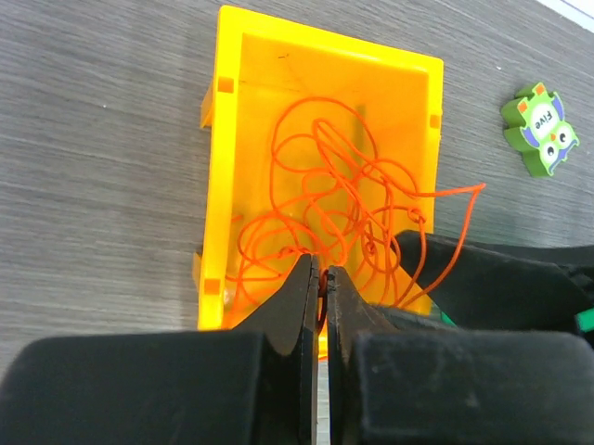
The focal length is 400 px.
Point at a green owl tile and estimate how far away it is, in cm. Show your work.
Location: (541, 134)
Edges: (511, 145), (564, 118)
Size in the image = √((564 − 511)² + (145 − 118)²) = 59 px
Physical size ≈ 5.3 cm
Distance from the camera = focal length × physical size ÷ size in the image = 400 × 5.3 ÷ 59 = 35.9 cm
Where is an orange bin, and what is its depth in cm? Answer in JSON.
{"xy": [284, 62], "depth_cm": 21.0}
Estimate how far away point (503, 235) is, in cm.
34.2
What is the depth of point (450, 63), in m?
0.314
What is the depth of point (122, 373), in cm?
3.2
